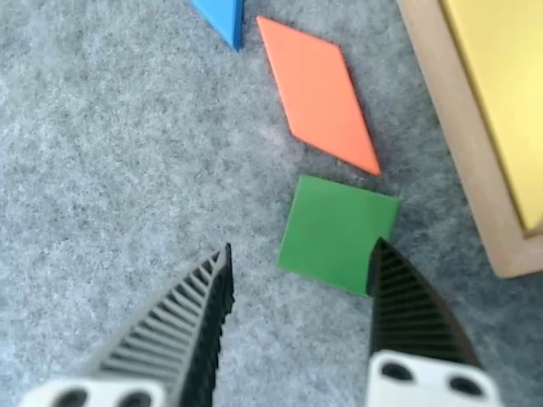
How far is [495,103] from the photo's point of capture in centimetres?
12.2

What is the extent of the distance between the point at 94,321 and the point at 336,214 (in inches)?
4.70

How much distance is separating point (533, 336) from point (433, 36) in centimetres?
10.4

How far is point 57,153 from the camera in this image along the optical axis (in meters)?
0.179

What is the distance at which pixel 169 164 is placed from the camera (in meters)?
0.163

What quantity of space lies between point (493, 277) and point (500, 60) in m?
0.071

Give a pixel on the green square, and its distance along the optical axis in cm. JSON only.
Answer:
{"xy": [338, 231], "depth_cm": 13.4}

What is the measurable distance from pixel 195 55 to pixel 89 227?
3.54 inches

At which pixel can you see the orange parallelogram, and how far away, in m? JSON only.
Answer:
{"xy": [318, 94], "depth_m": 0.137}

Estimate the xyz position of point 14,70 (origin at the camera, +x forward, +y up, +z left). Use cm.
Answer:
(18.7, 6.6, 12.5)

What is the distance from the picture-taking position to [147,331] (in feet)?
0.289

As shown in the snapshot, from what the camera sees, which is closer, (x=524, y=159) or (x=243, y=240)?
(x=524, y=159)

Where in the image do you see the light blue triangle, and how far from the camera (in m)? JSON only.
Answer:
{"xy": [221, 17], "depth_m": 0.149}

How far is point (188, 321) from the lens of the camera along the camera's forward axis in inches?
3.63

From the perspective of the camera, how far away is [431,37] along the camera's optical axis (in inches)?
5.00

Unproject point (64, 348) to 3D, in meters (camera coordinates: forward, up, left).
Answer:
(0.176, -0.066, 0.095)

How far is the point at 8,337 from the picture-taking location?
185 mm

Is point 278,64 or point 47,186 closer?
point 278,64

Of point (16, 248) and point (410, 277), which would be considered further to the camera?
point (16, 248)

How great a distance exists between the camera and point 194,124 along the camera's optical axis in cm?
16.0
